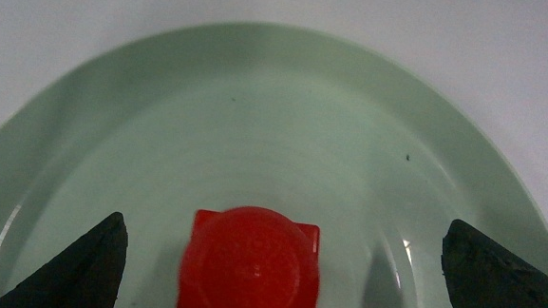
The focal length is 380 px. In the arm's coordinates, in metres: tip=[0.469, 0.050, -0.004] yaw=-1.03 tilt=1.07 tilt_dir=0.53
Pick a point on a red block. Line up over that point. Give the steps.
Red block: at (249, 276)
Spot straight below the gripper: (284, 223)
Gap right in the picture ≈ -0.009 m
Gap up in the picture ≈ -0.015 m
Picture right, in the arm's axes = (cos(yaw), sin(yaw)) = (cos(-1.03), sin(-1.03)) = (0.515, -0.857)
Picture up, in the arm's axes = (-sin(yaw), cos(yaw)) = (0.857, 0.515)
Move = gap right × picture right + gap up × picture up = -0.009 × (0.515, -0.857) + (-0.015) × (0.857, 0.515) = (-0.017, 0.000) m
Target = tip + move = (0.469, 0.050) + (-0.017, 0.000) = (0.452, 0.050) m
Distance to move = √((-0.017)² + 0.000²) = 0.017 m
Lined up before the move (within 0.02 m)? 0.017 < 0.02, so yes
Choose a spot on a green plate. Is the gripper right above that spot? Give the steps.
Green plate: at (285, 119)
Spot straight below the gripper: (284, 223)
Gap right in the picture ≈ 0.003 m
Gap up in the picture ≈ 0.050 m
Picture right, in the arm's axes = (cos(yaw), sin(yaw)) = (cos(-1.03), sin(-1.03)) = (0.515, -0.857)
Picture up, in the arm's axes = (-sin(yaw), cos(yaw)) = (0.857, 0.515)
Move = gap right × picture right + gap up × picture up = 0.003 × (0.515, -0.857) + 0.050 × (0.857, 0.515) = (0.044, 0.023) m
Target = tip + move = (0.469, 0.050) + (0.044, 0.023) = (0.513, 0.073) m
Distance to move = √(0.044² + 0.023²) = 0.050 m
Lined up (within 0.02 m)? 0.050 ≥ 0.02, so no
